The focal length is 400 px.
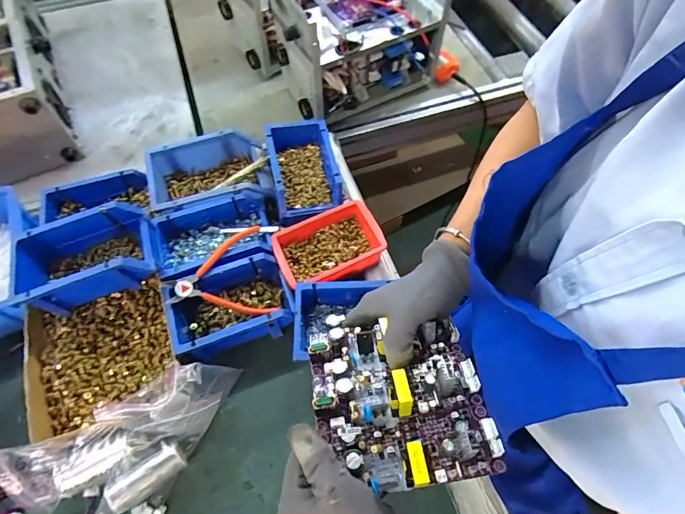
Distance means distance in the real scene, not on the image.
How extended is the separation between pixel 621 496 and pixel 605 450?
2.3 centimetres

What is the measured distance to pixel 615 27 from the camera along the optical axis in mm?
257

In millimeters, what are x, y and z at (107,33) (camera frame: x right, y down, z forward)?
(-548, -520, 940)

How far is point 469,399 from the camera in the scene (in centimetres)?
35.2

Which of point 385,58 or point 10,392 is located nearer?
point 10,392

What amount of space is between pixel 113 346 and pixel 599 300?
0.542 metres

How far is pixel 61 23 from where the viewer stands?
0.956 meters

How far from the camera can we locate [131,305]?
0.538m

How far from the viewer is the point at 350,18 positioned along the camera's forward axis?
2.313 feet

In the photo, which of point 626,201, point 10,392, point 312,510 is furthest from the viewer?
point 10,392

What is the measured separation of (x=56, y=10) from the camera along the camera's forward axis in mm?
998

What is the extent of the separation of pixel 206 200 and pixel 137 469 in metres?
0.349

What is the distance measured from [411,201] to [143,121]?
0.917m

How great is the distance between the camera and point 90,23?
953 mm

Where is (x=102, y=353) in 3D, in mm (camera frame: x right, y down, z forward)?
(-310, 125, 522)

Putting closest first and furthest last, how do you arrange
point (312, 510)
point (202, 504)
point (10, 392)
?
point (312, 510) < point (202, 504) < point (10, 392)

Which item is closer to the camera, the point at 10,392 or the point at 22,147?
the point at 10,392

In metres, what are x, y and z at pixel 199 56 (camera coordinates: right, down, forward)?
(-0.319, -0.447, 0.904)

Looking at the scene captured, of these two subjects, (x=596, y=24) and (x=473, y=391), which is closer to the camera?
(x=596, y=24)

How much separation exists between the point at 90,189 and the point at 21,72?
0.296 meters

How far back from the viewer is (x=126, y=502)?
432 mm

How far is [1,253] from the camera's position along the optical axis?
58.9 cm

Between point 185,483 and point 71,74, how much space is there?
84.7cm
